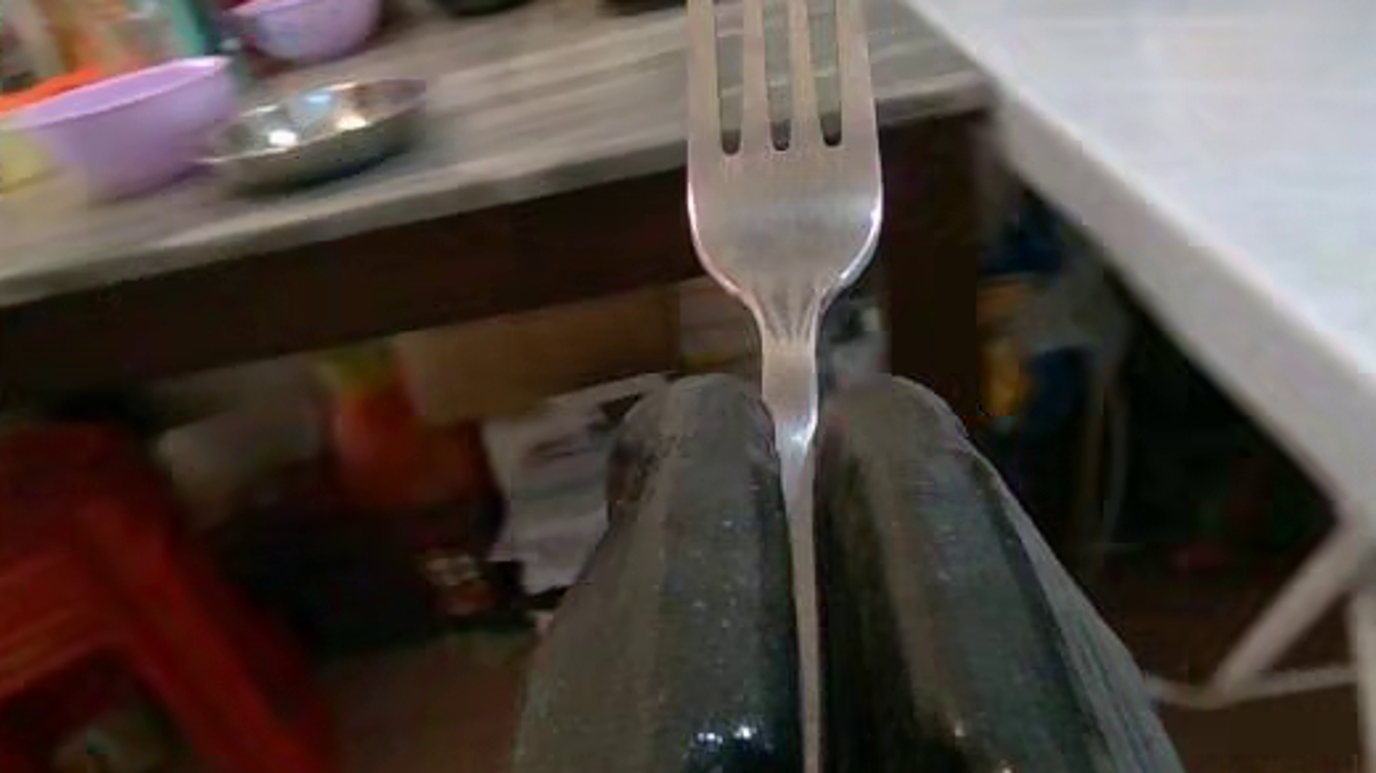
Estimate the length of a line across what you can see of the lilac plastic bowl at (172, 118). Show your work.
Actual size ≈ 12.0 cm
Edge pixels: (57, 157), (238, 97)
Size in the image = sqrt((238 - 57)^2 + (157 - 97)^2) = 191 px
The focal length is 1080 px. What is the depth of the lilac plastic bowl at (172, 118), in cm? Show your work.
Distance from the camera = focal length * actual size / size in the image = 1080 * 12.0 / 191 = 67.9 cm
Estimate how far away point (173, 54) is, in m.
0.914
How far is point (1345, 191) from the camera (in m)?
0.353
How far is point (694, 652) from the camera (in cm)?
6.1
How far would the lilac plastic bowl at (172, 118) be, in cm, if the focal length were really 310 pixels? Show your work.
Distance from the camera = focal length * actual size / size in the image = 310 * 12.0 / 191 = 19.5 cm
